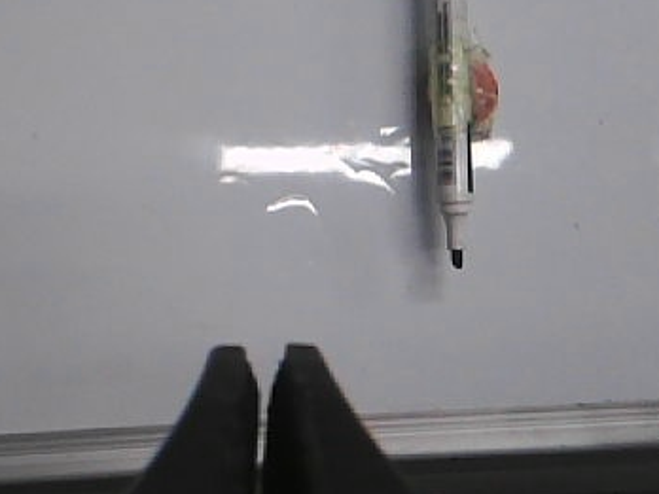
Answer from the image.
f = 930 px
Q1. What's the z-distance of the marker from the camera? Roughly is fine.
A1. 37 centimetres

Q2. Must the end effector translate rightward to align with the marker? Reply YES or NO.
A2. YES

